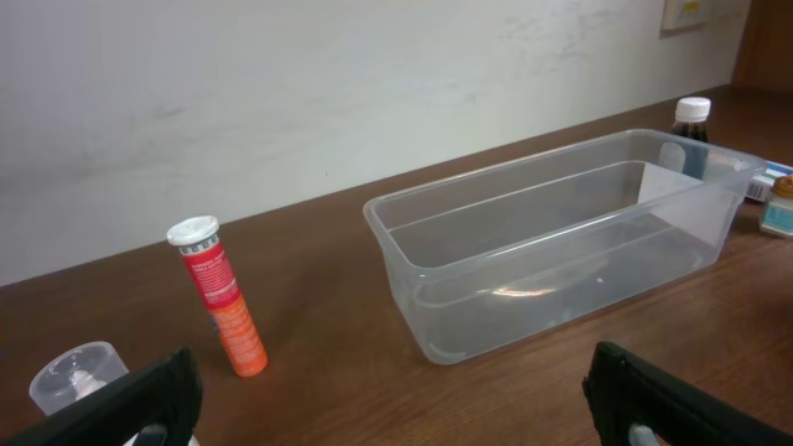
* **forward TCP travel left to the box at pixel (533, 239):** 0.177 metres.
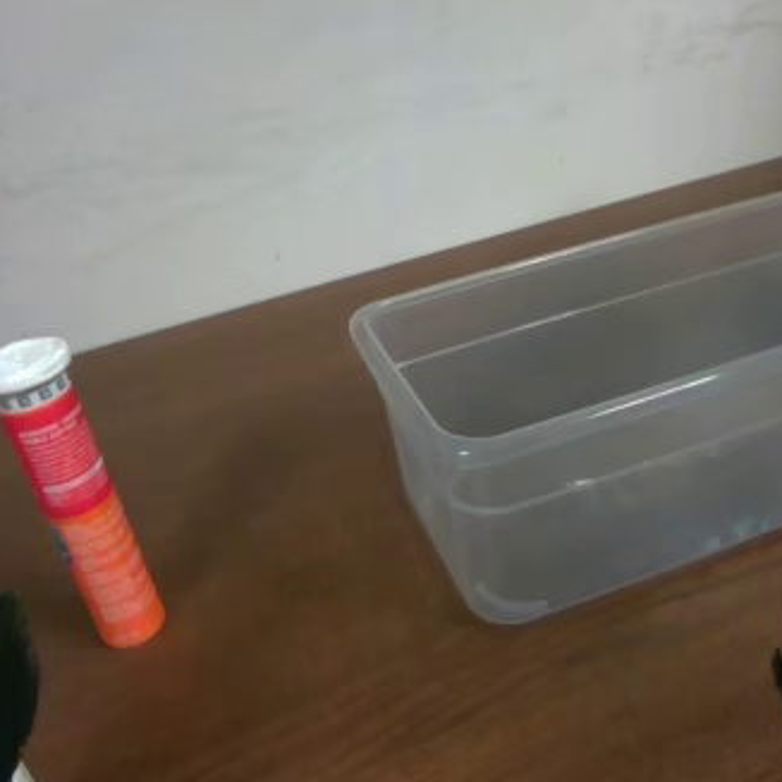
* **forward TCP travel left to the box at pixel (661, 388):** 0.175 metres.
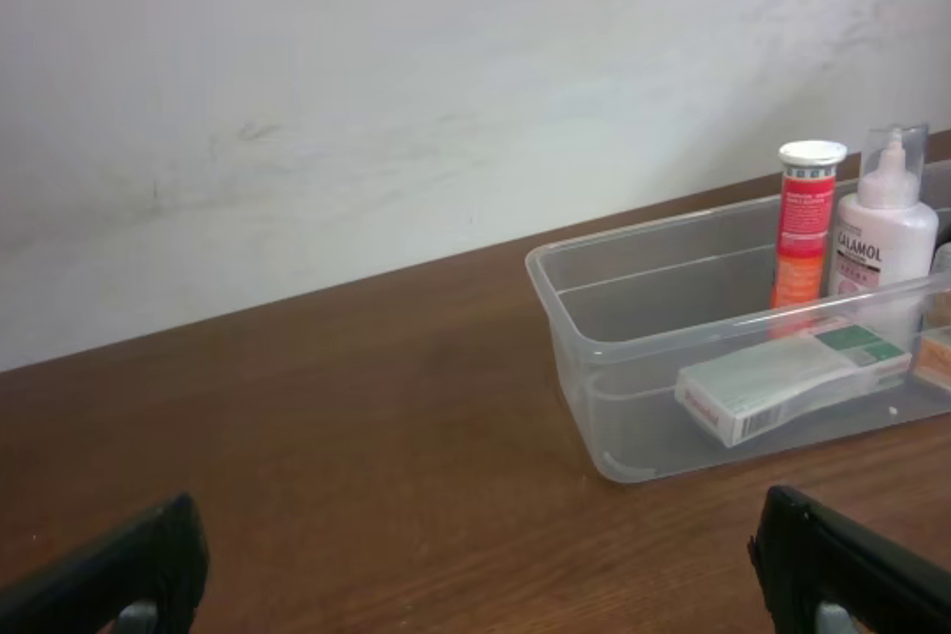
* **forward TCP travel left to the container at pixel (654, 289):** 0.294 metres.
